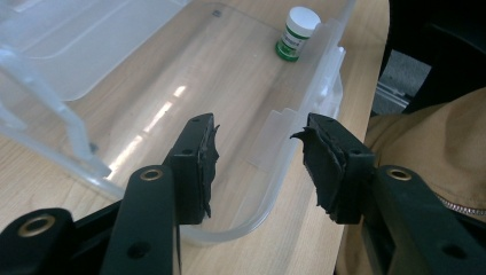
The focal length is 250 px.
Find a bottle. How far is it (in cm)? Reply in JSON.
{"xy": [303, 18], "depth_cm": 29.5}
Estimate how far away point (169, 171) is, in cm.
7.5
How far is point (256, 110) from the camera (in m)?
0.288
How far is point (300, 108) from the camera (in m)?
0.181
